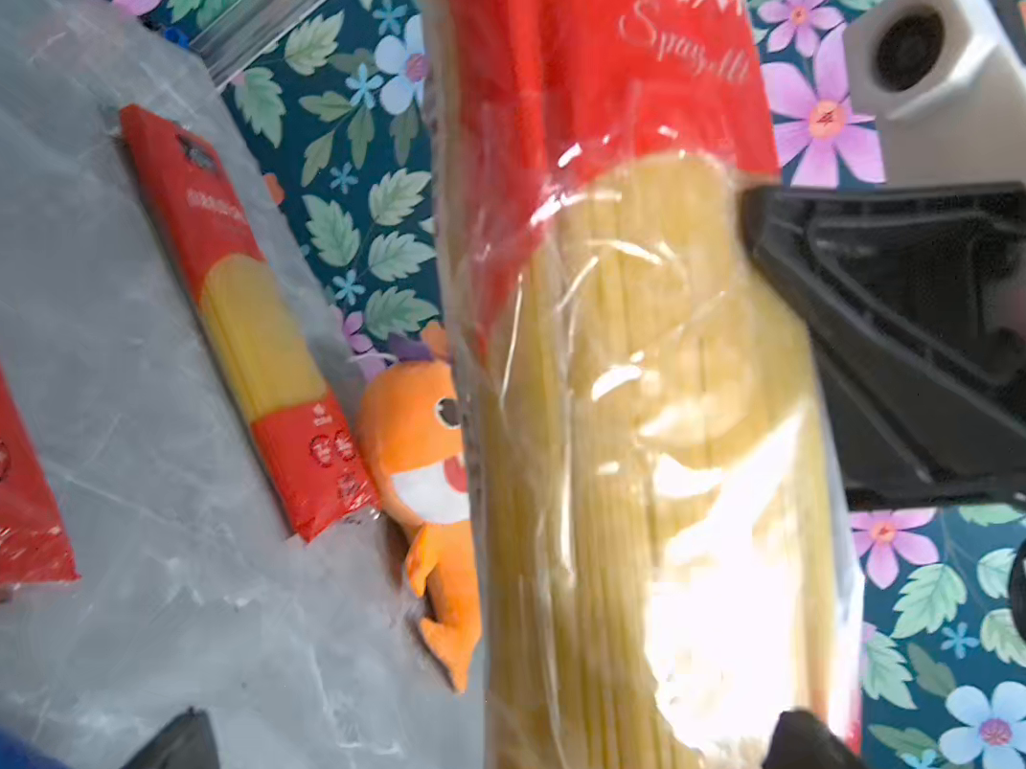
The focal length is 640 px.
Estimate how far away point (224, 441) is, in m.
0.383
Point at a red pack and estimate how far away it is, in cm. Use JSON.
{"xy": [291, 413], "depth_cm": 41.0}
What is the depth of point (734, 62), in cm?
14.2
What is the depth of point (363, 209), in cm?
65.2
